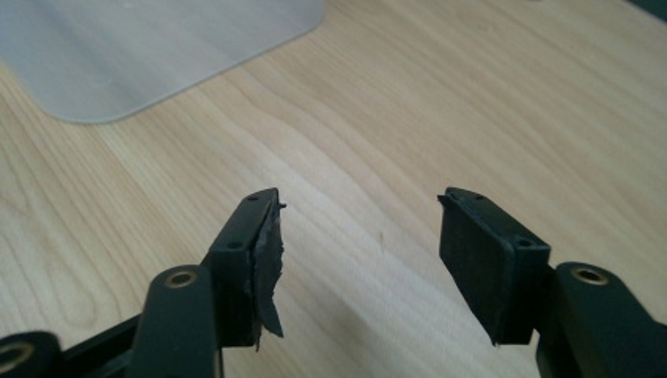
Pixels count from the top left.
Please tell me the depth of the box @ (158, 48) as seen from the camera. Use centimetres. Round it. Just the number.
19
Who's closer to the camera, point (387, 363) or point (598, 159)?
point (387, 363)
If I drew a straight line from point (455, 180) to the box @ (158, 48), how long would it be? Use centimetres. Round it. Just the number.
18
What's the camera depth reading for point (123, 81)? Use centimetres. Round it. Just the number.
18
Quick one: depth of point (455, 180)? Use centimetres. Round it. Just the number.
18
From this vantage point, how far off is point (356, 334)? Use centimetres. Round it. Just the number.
14
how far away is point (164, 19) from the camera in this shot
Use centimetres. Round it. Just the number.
21
